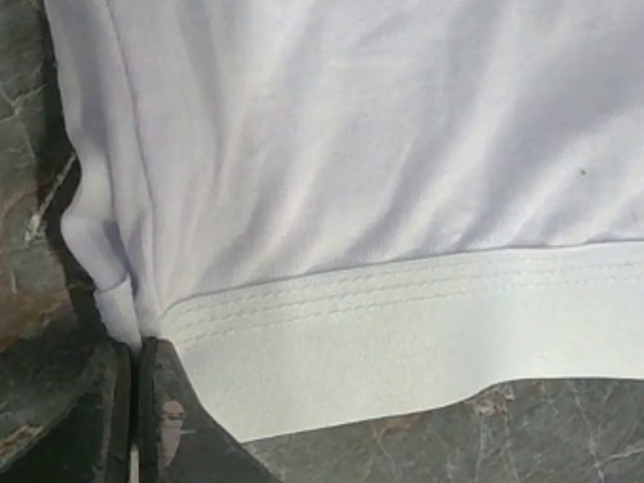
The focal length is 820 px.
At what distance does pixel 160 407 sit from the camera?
4.15 inches

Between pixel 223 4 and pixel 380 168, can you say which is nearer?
pixel 223 4

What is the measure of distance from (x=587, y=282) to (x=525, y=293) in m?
0.02

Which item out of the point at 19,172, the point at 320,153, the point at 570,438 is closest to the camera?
the point at 19,172

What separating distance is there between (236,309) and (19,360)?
0.04 m

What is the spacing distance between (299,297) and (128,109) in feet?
0.16

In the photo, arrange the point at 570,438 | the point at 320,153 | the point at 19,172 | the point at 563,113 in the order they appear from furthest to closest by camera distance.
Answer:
the point at 570,438 → the point at 563,113 → the point at 320,153 → the point at 19,172

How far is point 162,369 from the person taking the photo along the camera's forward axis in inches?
4.83

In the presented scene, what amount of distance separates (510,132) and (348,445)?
73 mm

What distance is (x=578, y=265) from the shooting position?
0.643ft

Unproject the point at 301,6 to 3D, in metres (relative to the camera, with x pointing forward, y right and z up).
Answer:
(0.155, -0.004, 0.043)

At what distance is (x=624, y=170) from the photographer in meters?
0.20

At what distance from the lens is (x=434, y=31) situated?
0.17 meters

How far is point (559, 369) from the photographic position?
20.2 centimetres

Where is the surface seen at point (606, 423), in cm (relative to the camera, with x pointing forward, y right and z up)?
(21.4, 6.7, -4.4)

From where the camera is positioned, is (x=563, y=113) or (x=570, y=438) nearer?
(x=563, y=113)

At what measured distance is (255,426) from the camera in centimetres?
16.4

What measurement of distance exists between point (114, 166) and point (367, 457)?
84mm

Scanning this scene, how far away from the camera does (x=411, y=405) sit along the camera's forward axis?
7.13 inches

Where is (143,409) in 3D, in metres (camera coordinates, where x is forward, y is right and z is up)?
(0.107, -0.024, -0.023)

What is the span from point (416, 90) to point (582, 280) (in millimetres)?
61

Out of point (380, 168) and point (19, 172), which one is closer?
point (19, 172)

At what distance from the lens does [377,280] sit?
0.17 meters
